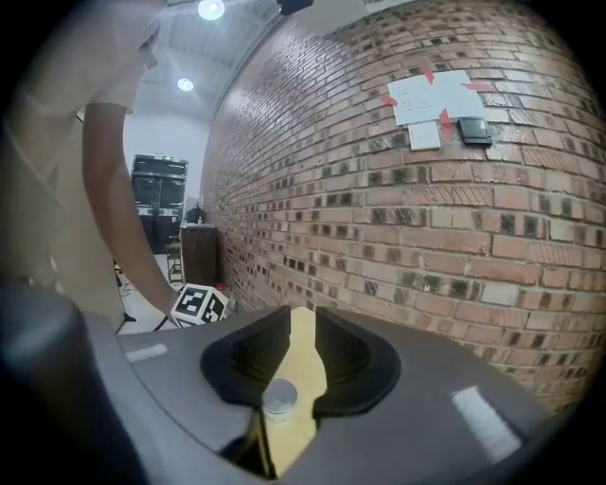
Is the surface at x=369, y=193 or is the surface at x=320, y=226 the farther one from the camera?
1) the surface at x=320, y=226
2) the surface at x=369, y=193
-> 1)
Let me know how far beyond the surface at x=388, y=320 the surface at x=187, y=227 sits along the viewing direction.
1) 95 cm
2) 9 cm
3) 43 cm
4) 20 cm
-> 1)
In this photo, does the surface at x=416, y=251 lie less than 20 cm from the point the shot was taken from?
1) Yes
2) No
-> 2)
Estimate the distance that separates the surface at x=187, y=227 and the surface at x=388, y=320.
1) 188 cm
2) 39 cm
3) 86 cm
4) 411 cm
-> 1)
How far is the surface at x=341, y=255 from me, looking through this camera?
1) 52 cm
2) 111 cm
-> 1)
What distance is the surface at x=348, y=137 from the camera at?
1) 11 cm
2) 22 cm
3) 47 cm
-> 3)
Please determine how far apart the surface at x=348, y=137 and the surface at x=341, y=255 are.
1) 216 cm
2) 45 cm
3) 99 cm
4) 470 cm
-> 2)
